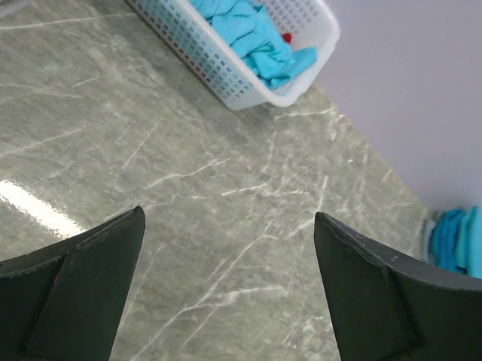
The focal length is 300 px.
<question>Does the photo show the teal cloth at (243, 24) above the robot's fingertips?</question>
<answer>Yes.</answer>
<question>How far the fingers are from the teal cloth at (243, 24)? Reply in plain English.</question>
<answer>The distance from the fingertips to the teal cloth at (243, 24) is 14.5 in.</answer>
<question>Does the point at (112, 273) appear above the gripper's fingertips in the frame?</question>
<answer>No.</answer>
